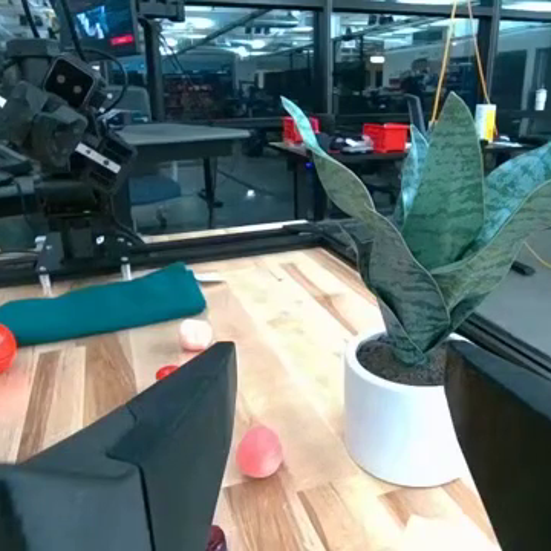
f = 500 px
> What is the fingertip distance to the white pot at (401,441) (centimetres)? Number only.
23
